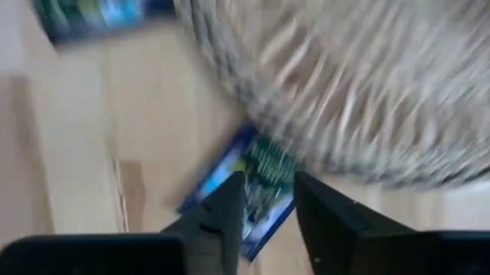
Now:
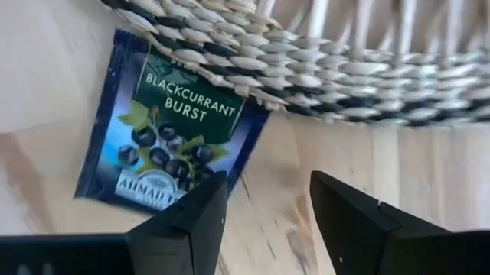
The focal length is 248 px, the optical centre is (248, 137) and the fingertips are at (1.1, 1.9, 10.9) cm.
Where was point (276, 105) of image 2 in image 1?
[319, 168]
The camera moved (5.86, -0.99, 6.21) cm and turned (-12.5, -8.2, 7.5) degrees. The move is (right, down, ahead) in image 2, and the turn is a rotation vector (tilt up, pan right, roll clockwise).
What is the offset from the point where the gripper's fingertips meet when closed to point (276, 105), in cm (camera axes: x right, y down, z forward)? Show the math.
In image 1: (319, 168)
Lens distortion: small
Corrected for the turn = (319, 168) rotated by (12.5, 8.2, -7.5) degrees = (359, 101)
Disparity in x = 359 - 276 = 83 px
Pixels from centre = 359 - 248 = 111 px
Depth = (focal length · move right - pixels from centre · move ahead) / disparity = (248 · 5.86 - 111 · 6.21) / 83 = (1453.28 - 689.31) / 83 = 763.97 / 83 = 9.2 cm
Right of the camera = (x - centre x) · depth / focal length = (276 - 248) · 9.2 / 248 = 1.0 cm
Down from the camera = (y - centre y) · depth / focal length = (105 - 137) · 9.2 / 248 = -1.2 cm
Offset = (right, down, depth) - fingertips = (1.0, -1.2, 9.2) - (1.1, 1.9, 10.9) = (-0.1, -3.1, -1.7) cm
Between the fingers? no
